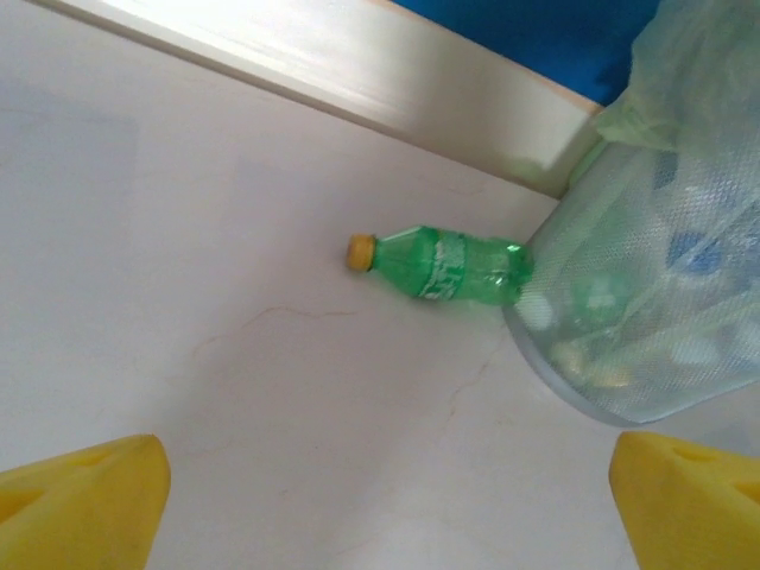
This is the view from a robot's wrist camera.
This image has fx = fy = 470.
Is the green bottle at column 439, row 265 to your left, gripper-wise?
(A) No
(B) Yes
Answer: A
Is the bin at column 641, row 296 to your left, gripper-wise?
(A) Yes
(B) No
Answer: B
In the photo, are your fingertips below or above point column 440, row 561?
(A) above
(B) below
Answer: A
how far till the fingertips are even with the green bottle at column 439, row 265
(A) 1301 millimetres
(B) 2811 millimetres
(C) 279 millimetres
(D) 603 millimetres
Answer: C
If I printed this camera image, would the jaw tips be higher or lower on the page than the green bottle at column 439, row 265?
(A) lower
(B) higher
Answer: A
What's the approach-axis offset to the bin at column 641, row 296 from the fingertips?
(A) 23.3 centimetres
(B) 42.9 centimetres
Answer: A
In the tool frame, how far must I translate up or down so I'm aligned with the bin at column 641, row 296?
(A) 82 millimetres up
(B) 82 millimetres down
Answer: B
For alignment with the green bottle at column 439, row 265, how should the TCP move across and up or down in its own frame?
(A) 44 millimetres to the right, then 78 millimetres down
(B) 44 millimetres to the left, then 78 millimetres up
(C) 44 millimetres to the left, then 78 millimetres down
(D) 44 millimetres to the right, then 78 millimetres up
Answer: A
